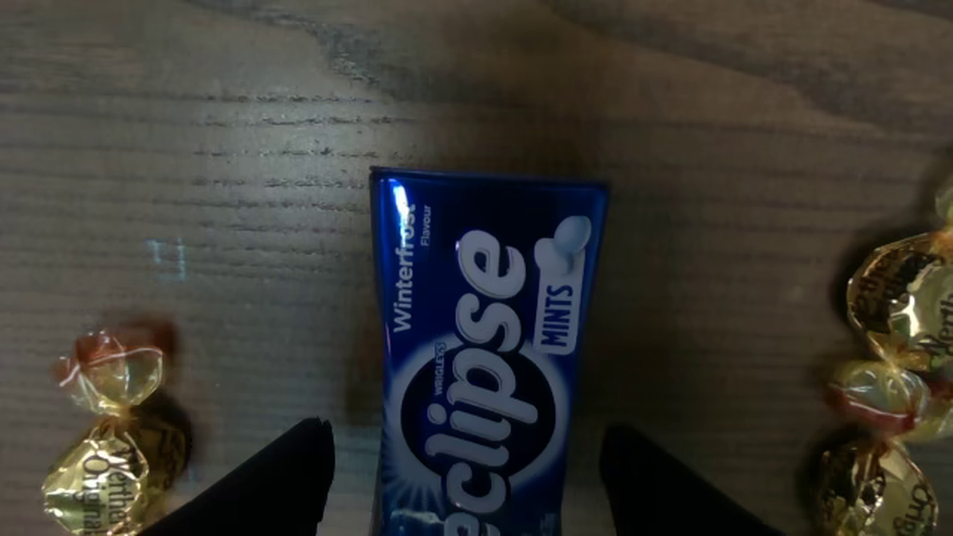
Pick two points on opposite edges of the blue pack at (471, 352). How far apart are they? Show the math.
Real size ≈ 3.2 cm
Edge pixels: (386, 352), (577, 352)
Size in pixels = 577 - 386 = 191 px
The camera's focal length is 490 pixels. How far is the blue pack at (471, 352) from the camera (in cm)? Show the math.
Depth = focal length · real size / size in pixels = 490 · 3.2 / 191 = 8.2 cm
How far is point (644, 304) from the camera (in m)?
0.105
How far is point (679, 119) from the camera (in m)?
0.097
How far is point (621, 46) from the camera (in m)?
0.094
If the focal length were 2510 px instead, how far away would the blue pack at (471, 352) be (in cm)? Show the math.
Depth = focal length · real size / size in pixels = 2510 · 3.2 / 191 = 42.1 cm
